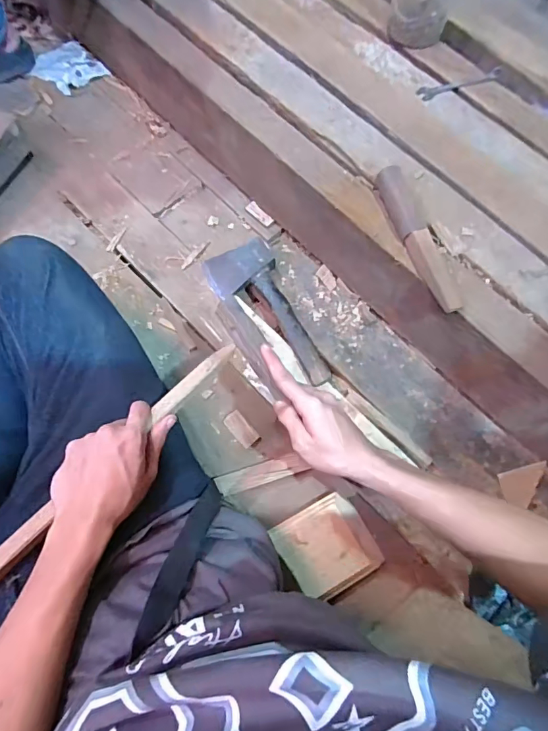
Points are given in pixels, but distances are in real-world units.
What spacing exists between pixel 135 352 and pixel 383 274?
1.202 feet

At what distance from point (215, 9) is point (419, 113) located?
401 mm

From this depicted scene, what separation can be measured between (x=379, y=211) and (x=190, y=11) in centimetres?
50.4

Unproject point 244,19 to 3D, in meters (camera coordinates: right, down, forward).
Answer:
(-0.053, -0.593, 0.753)

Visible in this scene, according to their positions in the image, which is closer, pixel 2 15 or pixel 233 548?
pixel 233 548

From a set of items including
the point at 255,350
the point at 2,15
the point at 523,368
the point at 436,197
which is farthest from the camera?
the point at 2,15

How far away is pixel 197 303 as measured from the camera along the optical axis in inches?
27.61

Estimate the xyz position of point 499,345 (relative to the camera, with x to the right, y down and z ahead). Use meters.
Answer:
(0.288, -0.026, 0.571)

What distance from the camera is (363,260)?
2.152 feet

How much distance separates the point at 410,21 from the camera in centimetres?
72.1

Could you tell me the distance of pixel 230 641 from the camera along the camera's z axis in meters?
0.31

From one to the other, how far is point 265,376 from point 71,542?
0.24 metres

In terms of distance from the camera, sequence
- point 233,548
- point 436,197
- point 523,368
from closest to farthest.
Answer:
point 233,548 → point 523,368 → point 436,197

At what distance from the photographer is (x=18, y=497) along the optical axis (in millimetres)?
433

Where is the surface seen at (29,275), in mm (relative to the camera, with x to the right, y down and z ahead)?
(-277, -101, 487)

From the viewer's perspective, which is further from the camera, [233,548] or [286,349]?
[286,349]

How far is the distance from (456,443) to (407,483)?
0.805 feet

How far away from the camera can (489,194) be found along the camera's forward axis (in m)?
0.67

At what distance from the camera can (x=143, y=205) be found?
75.4cm

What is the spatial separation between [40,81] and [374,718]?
3.552 ft

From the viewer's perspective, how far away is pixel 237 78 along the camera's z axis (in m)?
0.70

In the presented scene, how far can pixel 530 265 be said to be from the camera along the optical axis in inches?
24.14
